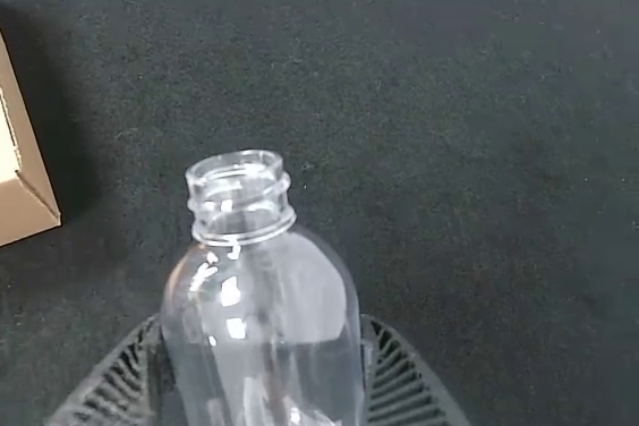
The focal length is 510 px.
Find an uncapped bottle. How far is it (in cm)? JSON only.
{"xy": [254, 279], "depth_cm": 12.0}
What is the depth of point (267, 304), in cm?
11.9
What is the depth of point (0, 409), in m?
0.227
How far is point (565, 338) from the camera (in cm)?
23.5
